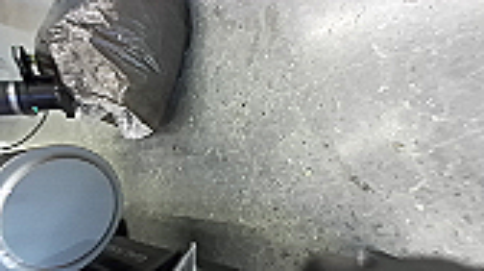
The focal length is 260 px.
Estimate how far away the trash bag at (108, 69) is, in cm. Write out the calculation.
Real size: about 23.2 cm
Edge pixels: (44, 69), (177, 69)
Size in pixels = 177 - 44 = 133 px
Distance = focal length * real size / size in pixels = 260 * 23.2 / 133 = 45.4 cm
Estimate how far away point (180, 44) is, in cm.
50.6
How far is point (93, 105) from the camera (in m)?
0.441
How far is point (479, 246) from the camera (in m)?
0.270
